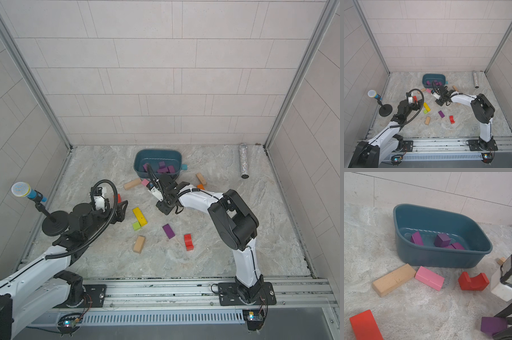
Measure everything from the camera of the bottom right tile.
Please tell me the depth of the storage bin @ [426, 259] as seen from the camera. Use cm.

33.4cm

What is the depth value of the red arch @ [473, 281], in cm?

32.7cm

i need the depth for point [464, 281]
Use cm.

31.8cm

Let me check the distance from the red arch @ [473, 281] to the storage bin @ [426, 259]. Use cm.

11.9cm

